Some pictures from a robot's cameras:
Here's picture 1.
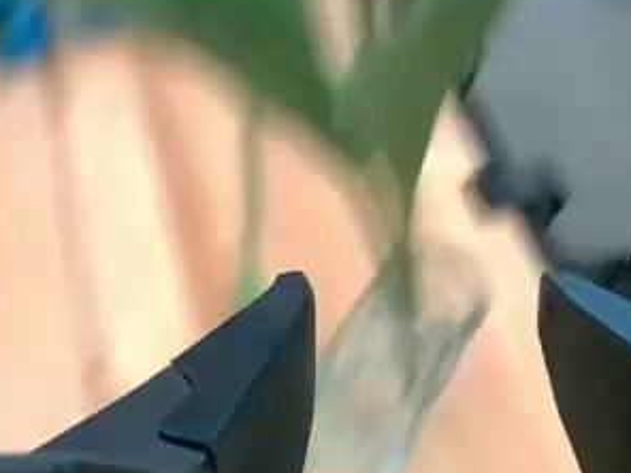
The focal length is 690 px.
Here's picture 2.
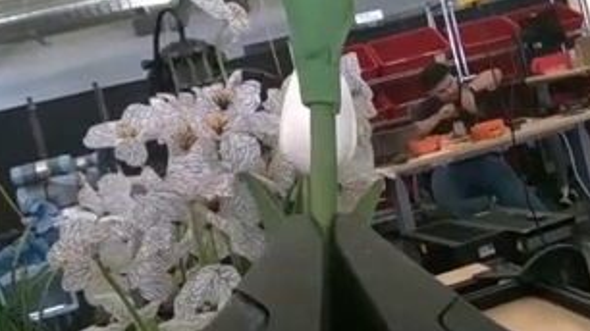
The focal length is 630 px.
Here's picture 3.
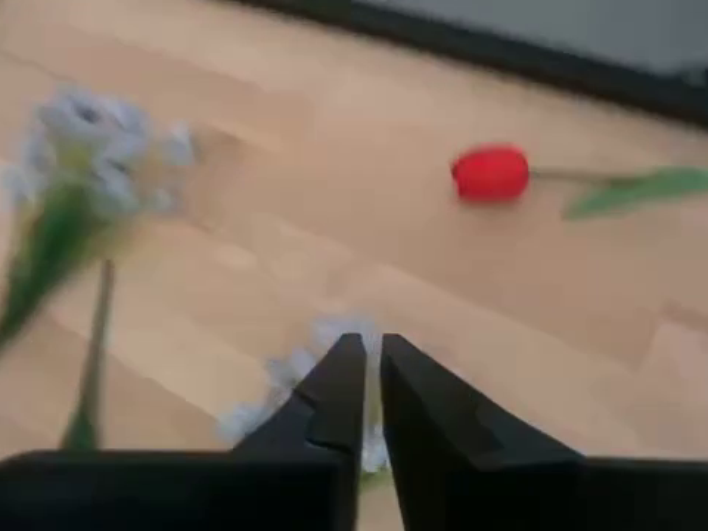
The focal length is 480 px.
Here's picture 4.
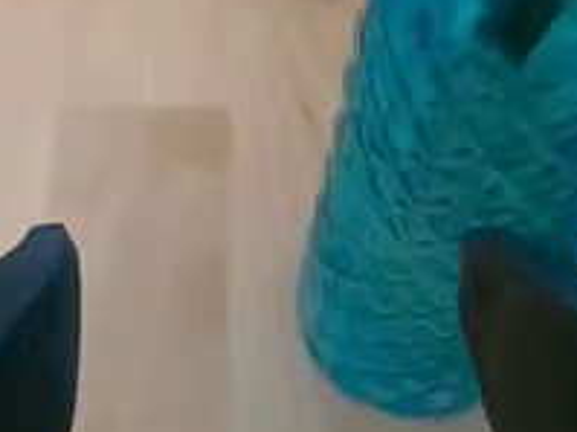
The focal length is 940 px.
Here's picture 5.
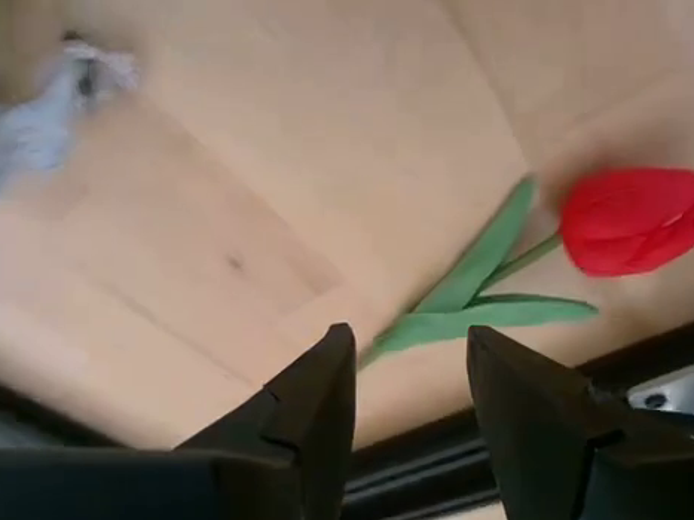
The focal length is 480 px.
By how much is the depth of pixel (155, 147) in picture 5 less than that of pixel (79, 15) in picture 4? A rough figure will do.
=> 108 millimetres
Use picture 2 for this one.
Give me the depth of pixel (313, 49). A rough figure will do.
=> 100 millimetres
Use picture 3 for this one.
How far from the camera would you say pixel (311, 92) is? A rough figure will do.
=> 359 millimetres
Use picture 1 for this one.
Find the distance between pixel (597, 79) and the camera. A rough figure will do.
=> 2044 millimetres
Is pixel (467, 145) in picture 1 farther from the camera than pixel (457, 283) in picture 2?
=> No
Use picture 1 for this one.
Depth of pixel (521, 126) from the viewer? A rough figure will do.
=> 1872 millimetres
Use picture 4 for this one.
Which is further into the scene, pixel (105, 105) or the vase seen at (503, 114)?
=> Pixel (105, 105)
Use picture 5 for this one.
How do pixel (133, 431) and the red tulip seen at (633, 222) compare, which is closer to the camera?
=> The red tulip seen at (633, 222)
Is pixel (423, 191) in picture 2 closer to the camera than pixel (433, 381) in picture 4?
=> No
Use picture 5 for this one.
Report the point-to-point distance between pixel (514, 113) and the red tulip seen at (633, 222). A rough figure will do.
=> 55 millimetres
